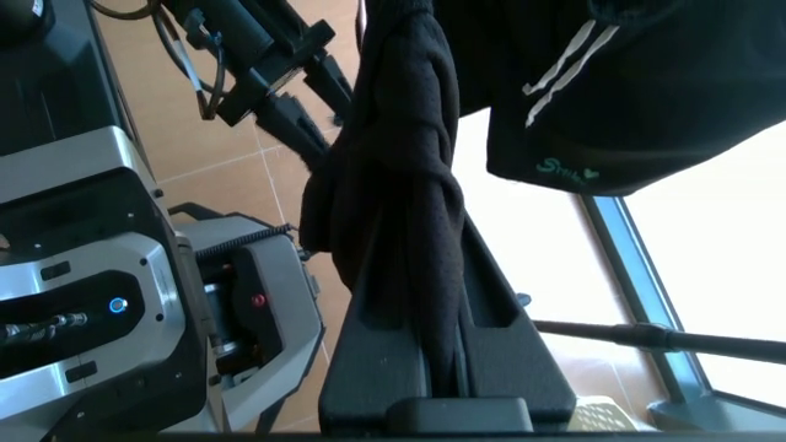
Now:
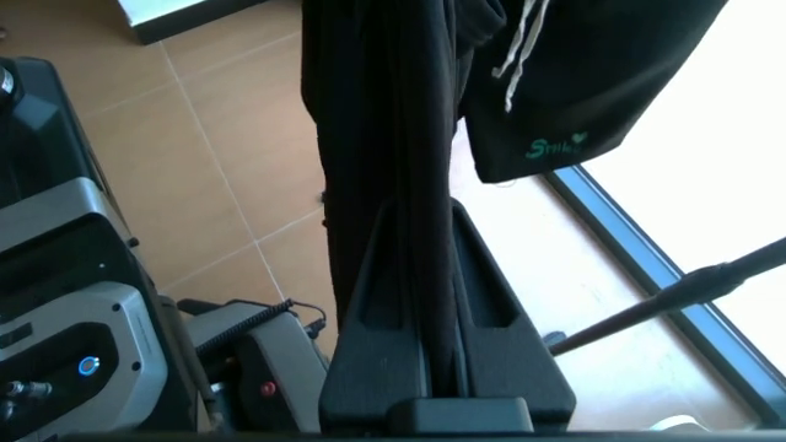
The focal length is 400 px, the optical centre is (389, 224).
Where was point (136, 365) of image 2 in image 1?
[160, 316]
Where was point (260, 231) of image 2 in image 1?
[268, 141]
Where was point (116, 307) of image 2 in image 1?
[143, 261]
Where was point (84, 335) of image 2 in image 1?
[114, 279]
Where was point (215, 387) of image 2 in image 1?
[211, 287]
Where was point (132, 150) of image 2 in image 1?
[143, 23]
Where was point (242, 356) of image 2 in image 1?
[238, 266]
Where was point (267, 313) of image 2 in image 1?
[265, 233]
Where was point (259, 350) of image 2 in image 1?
[254, 263]
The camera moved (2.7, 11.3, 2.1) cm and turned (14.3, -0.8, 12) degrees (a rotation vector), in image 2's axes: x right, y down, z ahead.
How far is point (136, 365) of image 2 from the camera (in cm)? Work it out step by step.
Same point in image 1: (160, 316)
Lens distortion: small
With the camera's turn undone = (160, 316) rotated by (-14.3, 0.8, -12) degrees = (180, 480)
Disparity in y = 480 − 365 = 115 px
Pixels from centre = 480 − 224 = 256 px
Depth = (focal length × move down − pixels from centre × move ahead) ÷ disparity = (400 × 11.3 − 256 × 2.1) ÷ 115 = (4520 − 537.6) ÷ 115 = 3982.4 ÷ 115 = 34.6 cm
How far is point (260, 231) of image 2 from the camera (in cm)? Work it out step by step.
Same point in image 1: (268, 141)
Lens distortion: small
With the camera's turn undone = (268, 141) rotated by (-14.3, 0.8, -12) degrees = (271, 267)
Disparity in y = 267 − 231 = 36 px
Pixels from centre = 267 − 224 = 43 px
Depth = (focal length × move down − pixels from centre × move ahead) ÷ disparity = (400 × 11.3 − 43 × 2.1) ÷ 36 = (4520 − 90.3) ÷ 36 = 4429.7 ÷ 36 = 123.0 cm
